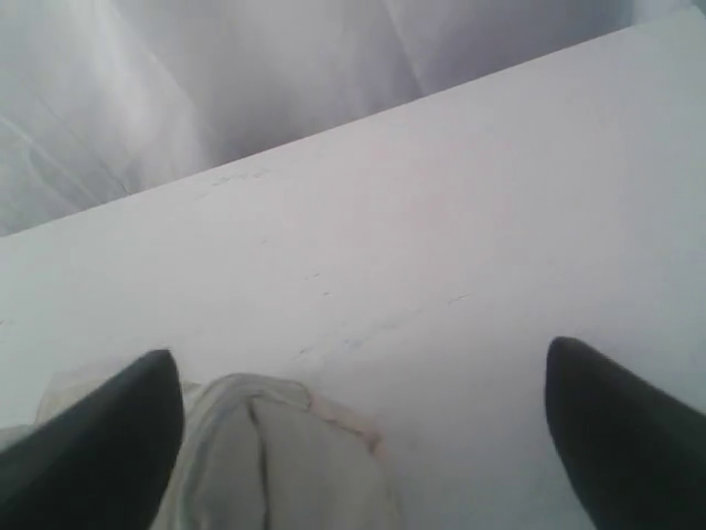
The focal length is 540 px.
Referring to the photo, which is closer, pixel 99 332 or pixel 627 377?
pixel 627 377

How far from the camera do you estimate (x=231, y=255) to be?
0.514 m

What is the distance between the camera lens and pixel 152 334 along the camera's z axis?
487 mm

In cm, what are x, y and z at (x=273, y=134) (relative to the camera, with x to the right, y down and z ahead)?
(-9.5, -13.2, 65.5)

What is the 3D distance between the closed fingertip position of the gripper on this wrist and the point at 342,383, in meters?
0.280

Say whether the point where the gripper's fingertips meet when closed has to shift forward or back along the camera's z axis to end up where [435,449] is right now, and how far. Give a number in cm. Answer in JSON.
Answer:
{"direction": "forward", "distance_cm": 22.1}

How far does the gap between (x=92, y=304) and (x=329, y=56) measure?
0.349 metres

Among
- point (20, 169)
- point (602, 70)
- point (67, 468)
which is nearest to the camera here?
point (67, 468)

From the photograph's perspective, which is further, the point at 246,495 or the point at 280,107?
the point at 280,107

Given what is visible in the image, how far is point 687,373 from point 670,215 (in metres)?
0.117

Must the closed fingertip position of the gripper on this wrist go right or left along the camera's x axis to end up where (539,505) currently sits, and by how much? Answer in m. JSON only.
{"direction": "right", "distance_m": 0.103}

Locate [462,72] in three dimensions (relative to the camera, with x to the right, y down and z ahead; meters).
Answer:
(0.120, -0.185, 0.591)

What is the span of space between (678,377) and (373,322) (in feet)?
0.649

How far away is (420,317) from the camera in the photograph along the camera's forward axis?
1.316ft

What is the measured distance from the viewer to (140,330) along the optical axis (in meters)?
0.495

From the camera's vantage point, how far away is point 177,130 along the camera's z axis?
653mm

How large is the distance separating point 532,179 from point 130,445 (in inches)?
15.72

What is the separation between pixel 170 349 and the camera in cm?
46.8

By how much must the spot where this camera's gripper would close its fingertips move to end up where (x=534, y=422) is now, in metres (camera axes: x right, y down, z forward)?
(0.109, 0.074, 0.210)

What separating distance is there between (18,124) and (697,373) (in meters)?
0.715

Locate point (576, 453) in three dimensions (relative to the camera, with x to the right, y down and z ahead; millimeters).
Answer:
(45, 42, 109)

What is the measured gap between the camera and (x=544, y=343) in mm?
357

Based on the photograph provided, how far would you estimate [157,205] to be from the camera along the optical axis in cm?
60.5

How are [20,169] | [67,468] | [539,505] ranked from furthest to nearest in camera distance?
[20,169]
[539,505]
[67,468]

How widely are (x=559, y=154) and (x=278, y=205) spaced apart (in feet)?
0.851

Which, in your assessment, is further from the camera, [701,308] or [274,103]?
[274,103]

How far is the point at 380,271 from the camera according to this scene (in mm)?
441
